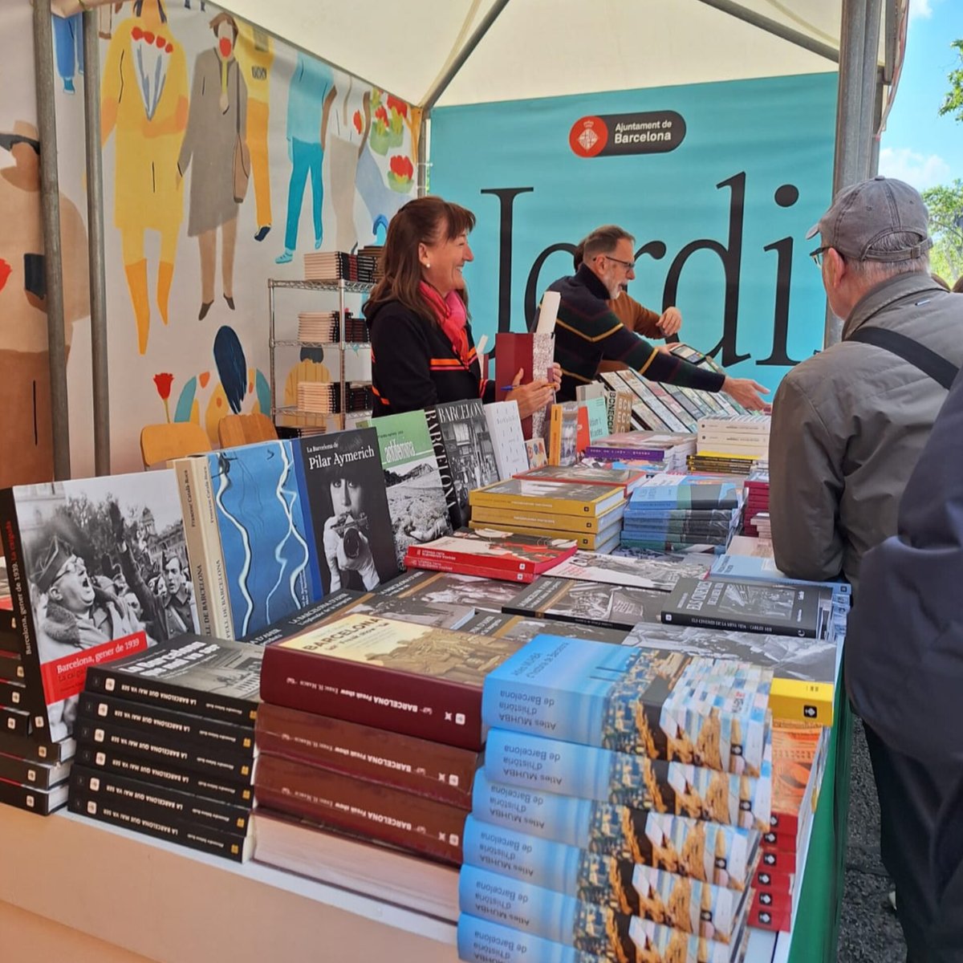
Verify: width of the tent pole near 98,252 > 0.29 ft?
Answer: No.
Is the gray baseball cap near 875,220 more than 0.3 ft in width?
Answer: Yes.
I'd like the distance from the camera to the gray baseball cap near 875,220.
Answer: Roughly 8 ft.
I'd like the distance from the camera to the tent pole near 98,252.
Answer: Roughly 14 ft.
